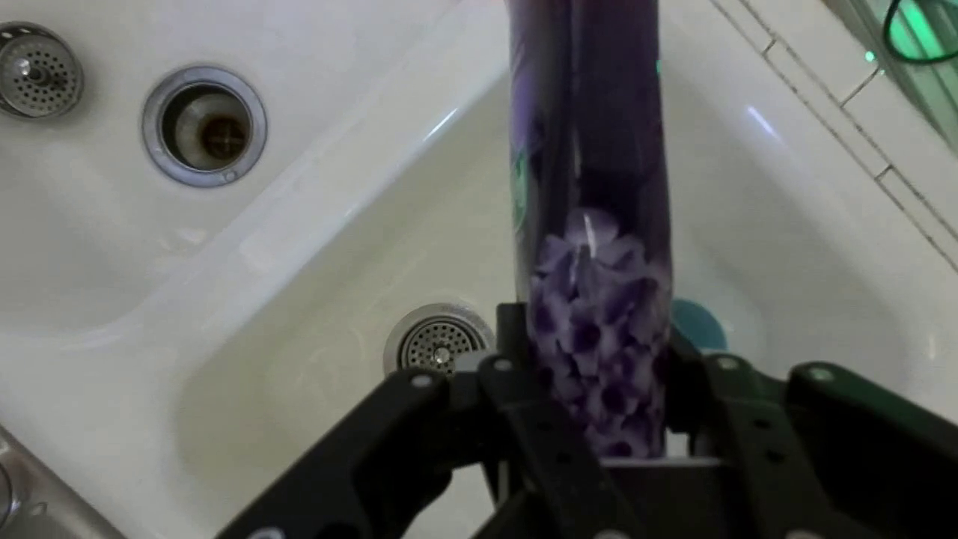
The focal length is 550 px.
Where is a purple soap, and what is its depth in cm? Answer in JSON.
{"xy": [590, 186], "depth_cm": 12.6}
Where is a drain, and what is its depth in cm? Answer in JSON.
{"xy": [204, 114], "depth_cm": 52.5}
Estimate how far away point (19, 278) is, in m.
0.46
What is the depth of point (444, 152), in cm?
41.3
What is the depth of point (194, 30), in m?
0.51
